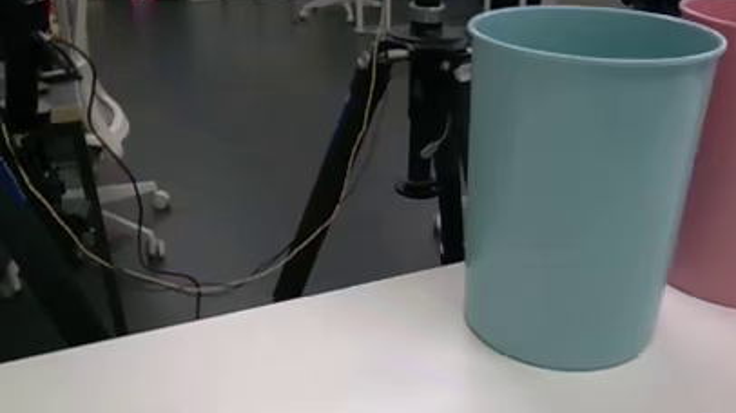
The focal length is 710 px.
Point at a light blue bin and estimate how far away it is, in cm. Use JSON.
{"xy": [581, 160], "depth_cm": 41.9}
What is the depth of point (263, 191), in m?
2.807
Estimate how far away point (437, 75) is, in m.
0.880
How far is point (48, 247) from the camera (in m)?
0.682
